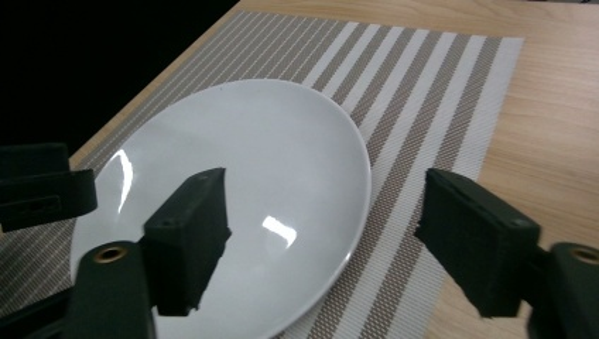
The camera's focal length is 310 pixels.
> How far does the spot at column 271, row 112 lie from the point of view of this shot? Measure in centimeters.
Estimated at 24.1 centimeters.
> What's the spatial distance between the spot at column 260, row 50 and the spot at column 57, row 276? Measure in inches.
roughly 10.0 inches
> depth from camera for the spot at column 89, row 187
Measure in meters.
Depth: 0.159 meters.
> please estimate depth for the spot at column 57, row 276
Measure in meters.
Somewhere near 0.210 meters.
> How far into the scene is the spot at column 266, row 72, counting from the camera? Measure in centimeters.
It's 28.7 centimeters away.
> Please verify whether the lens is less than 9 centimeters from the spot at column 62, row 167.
no
